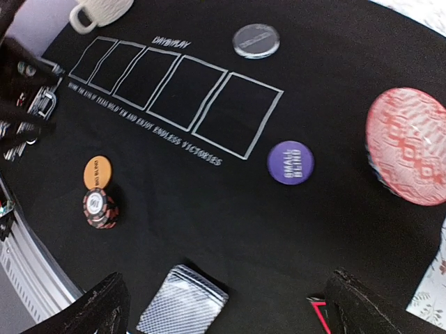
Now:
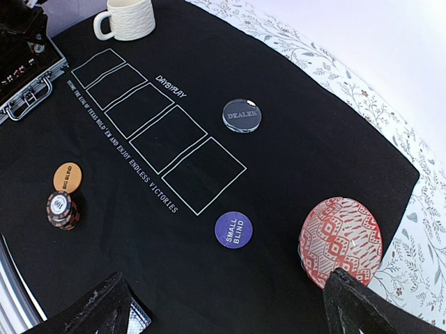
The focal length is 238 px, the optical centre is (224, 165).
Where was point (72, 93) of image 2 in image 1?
[76, 93]
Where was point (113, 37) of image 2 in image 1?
[96, 25]
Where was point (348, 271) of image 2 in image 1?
[432, 176]
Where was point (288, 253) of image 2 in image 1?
[360, 172]
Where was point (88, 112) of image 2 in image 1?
[96, 102]
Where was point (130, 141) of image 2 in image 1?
[148, 110]
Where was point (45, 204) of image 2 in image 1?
[82, 208]
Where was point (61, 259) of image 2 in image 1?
[116, 258]
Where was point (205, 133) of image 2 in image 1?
[224, 71]
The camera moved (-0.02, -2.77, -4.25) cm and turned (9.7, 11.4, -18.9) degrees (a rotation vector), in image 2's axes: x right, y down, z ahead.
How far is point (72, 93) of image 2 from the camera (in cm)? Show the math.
Match in image 1: (76, 93)
Lens distortion: too large to triangulate
Depth by eye ≈ 35.8 cm
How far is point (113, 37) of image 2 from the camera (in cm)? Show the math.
Match in image 1: (96, 25)
Lens distortion: too large to triangulate
Depth by eye ≈ 43.3 cm
